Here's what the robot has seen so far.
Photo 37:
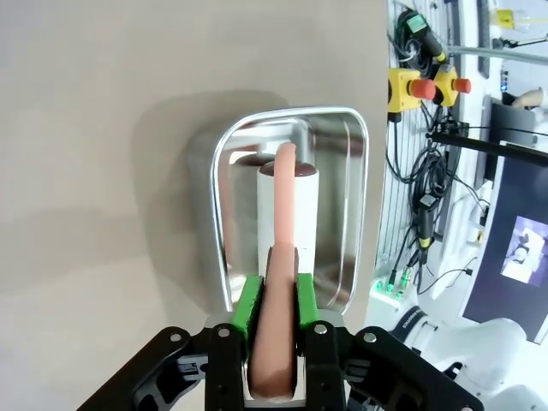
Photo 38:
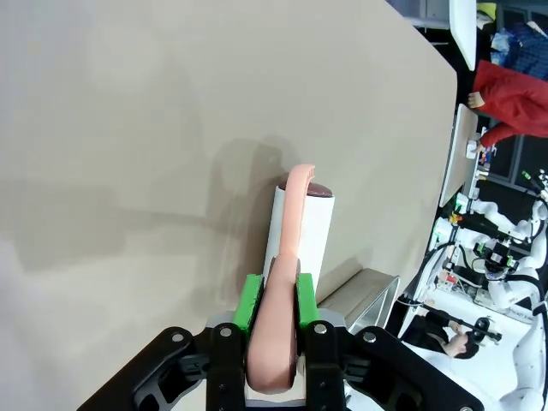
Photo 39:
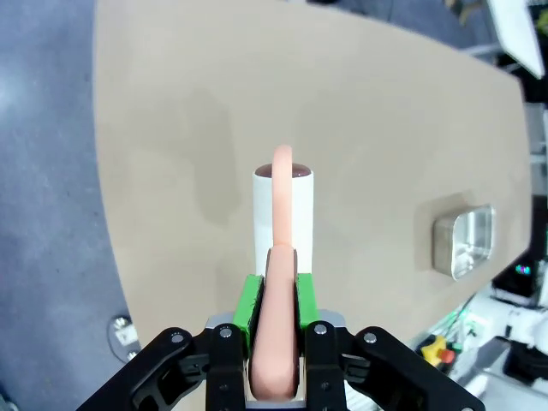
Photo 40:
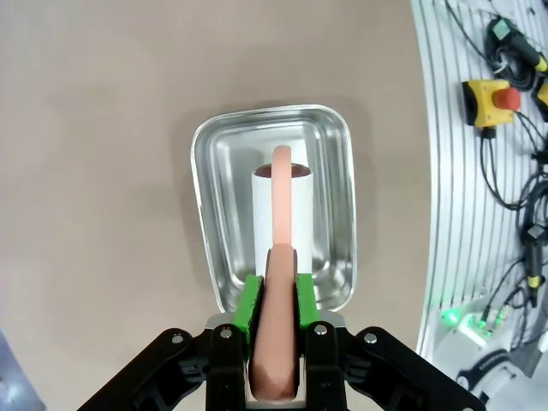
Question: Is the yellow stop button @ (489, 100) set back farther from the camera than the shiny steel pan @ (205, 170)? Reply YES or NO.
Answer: YES.

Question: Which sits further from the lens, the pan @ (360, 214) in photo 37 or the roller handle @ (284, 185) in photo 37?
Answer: The pan.

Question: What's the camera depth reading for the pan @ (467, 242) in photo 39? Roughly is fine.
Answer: 61 cm.

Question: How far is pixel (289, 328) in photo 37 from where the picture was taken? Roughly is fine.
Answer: 12 cm.

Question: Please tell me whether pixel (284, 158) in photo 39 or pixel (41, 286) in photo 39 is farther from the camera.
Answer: Pixel (41, 286) in photo 39.

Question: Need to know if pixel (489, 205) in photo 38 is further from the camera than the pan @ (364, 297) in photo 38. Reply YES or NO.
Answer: YES.

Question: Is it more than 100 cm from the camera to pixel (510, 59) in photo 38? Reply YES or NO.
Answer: YES.

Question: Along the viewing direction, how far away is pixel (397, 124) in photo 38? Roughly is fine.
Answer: 39 cm.

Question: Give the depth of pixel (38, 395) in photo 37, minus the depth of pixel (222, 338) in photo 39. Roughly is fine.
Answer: 6 cm.

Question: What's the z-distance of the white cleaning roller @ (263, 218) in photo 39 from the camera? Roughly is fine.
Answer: 20 cm.

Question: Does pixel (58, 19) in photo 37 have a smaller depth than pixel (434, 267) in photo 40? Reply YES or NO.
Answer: YES.

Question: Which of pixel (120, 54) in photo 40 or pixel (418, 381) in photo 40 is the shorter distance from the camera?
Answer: Pixel (418, 381) in photo 40.

